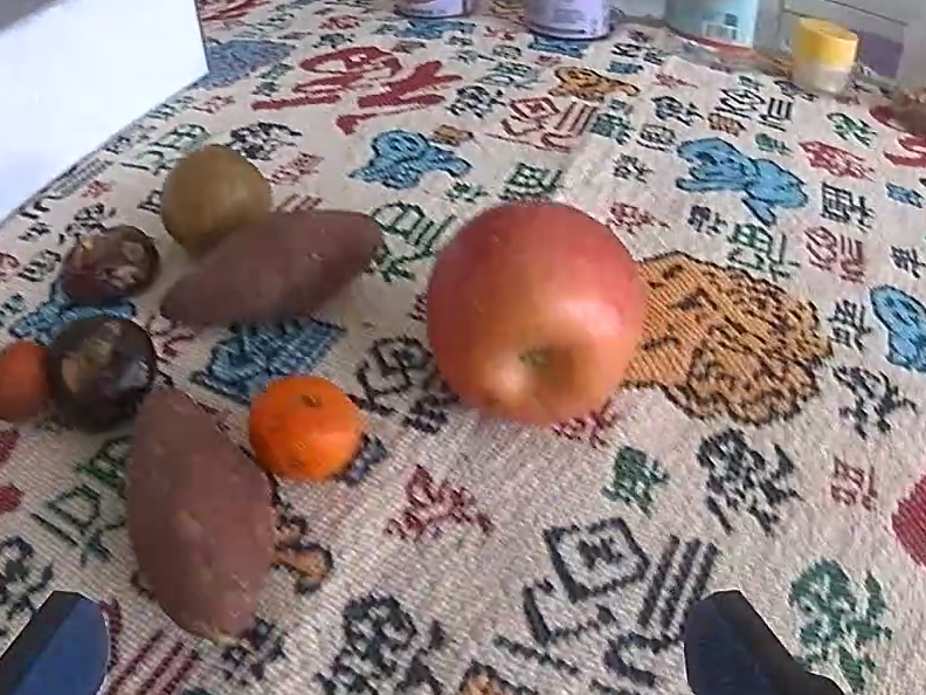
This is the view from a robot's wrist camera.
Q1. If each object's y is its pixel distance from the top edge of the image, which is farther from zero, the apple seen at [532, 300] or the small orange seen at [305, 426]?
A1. The small orange.

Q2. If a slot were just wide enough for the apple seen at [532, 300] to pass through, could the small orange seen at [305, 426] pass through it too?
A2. Yes.

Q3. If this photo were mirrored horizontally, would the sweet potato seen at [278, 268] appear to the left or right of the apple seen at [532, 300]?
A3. Right.

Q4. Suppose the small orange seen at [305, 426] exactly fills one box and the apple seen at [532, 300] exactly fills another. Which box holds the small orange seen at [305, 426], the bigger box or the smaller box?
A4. The smaller box.

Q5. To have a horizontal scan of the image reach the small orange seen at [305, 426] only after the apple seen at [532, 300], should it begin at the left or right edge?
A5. Right.

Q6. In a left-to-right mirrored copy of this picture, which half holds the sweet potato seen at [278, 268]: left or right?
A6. Right.

